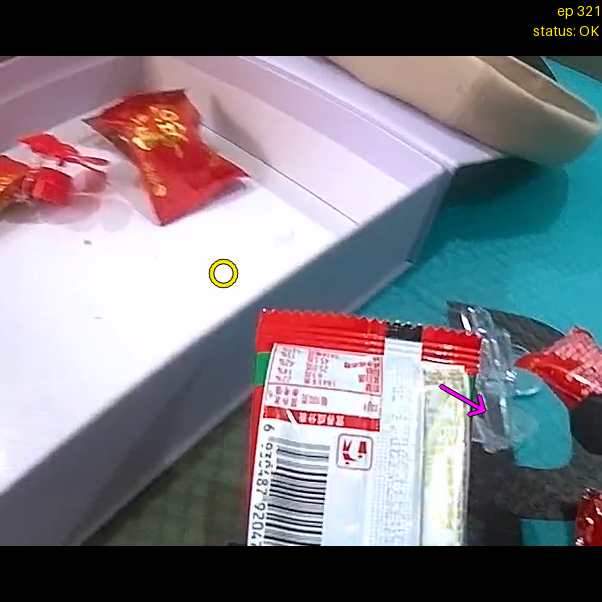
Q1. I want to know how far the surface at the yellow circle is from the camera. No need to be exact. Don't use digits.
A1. Twenty-three centimetres

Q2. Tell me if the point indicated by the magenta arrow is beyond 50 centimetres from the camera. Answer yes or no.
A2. No

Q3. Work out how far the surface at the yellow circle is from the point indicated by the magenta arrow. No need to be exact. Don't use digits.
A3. Twelve centimetres

